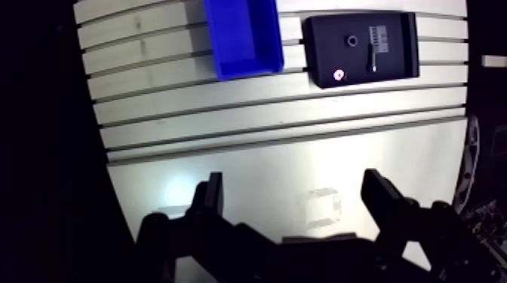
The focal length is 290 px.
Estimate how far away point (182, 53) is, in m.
0.470
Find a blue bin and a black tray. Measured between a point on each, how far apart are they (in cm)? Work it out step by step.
Blue bin: at (242, 34), depth: about 46.1 cm
Black tray: at (321, 42), depth: about 46.3 cm
Offset in the image plane: about 13.5 cm
Depth offset = 46.3 - 46.1 = 0.2 cm
Straight-line distance = sqrt(offset in the image plane^2 + depth offset^2) = sqrt(13.5^2 + 0.2^2) = 13.5 cm
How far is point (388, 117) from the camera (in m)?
0.528
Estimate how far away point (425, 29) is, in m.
0.461
